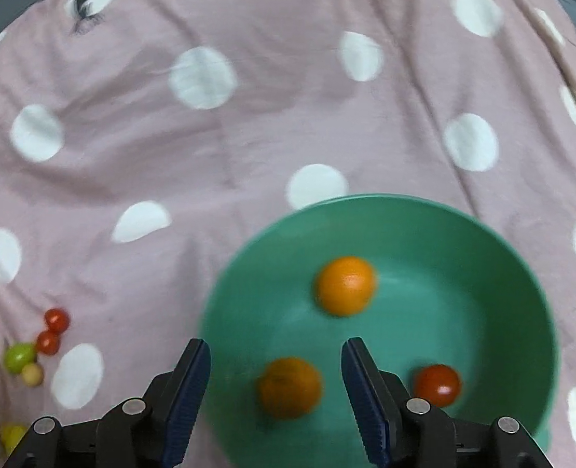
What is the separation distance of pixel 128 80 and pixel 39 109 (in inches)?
4.40

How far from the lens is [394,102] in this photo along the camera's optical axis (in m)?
0.365

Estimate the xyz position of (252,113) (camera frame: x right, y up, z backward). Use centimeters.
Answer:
(-3.9, 13.8, -34.7)

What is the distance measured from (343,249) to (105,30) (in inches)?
13.01

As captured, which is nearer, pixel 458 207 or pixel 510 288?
pixel 510 288

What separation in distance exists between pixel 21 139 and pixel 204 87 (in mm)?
225

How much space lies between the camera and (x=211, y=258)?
274 mm

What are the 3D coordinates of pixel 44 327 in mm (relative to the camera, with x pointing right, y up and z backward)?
(-284, -102, -281)

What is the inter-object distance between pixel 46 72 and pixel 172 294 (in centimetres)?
28.9

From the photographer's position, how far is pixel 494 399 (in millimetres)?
154

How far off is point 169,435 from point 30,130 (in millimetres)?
371

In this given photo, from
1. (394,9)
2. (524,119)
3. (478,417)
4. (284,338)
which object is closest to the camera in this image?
(478,417)

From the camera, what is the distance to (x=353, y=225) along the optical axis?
23.5cm

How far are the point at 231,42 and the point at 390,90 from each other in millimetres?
202

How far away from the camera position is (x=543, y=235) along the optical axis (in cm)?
26.7

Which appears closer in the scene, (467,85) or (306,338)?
(306,338)

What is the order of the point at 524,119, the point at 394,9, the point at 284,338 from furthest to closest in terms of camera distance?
the point at 394,9 > the point at 524,119 > the point at 284,338

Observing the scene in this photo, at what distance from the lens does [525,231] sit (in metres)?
0.279

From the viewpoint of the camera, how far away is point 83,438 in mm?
57

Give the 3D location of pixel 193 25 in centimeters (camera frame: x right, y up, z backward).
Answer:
(-9.5, 22.1, -27.3)

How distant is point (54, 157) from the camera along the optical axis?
0.286 m

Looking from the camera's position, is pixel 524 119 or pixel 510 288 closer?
pixel 510 288

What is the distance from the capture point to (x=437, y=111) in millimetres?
338
